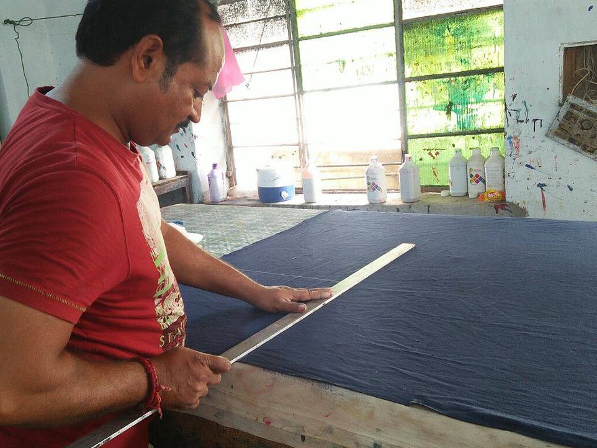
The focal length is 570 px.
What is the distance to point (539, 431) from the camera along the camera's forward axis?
0.78 m

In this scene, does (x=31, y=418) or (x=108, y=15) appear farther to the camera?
(x=108, y=15)

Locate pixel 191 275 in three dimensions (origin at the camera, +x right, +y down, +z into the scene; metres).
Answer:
(-0.26, 0.13, 1.39)

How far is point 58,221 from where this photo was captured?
722 mm

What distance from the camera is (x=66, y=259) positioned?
722 mm

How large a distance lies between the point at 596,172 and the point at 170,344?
109 inches

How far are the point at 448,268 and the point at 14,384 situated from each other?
1.10 m

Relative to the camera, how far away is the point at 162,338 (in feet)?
3.35

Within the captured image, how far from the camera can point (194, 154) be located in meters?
4.47

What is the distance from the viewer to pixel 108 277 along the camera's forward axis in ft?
2.61

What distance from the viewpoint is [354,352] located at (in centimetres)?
107

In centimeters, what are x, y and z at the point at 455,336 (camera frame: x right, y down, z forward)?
(31, 22, 110)

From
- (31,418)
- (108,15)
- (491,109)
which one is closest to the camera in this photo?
(31,418)

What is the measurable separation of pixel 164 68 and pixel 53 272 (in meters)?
0.37

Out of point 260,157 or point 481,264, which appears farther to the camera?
point 260,157

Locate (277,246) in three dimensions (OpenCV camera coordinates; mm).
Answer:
(-72, 76, 1892)

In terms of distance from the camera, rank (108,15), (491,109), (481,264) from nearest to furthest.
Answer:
1. (108,15)
2. (481,264)
3. (491,109)

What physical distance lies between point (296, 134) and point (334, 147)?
0.33 metres

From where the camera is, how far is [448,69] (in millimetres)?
3633

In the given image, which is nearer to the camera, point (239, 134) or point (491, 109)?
point (491, 109)

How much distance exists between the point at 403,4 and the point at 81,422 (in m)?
3.42

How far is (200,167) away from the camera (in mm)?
4527

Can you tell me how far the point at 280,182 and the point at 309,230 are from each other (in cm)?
211
